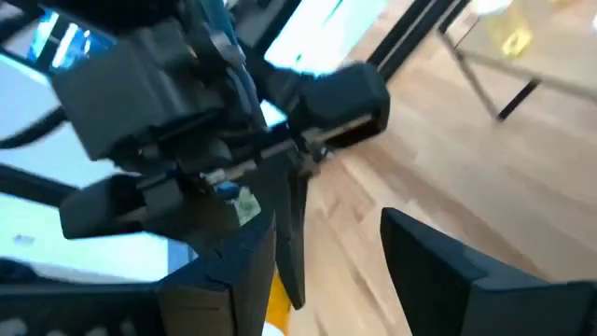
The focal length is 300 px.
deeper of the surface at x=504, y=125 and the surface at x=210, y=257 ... The surface at x=504, y=125.
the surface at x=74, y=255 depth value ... 249.1 cm.
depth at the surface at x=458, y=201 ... 39.2 cm.
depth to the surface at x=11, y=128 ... 256.2 cm.
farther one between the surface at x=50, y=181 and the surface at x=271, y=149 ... The surface at x=50, y=181.
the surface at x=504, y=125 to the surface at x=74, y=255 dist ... 313.0 cm.
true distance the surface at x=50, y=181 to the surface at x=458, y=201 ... 60.8 cm.
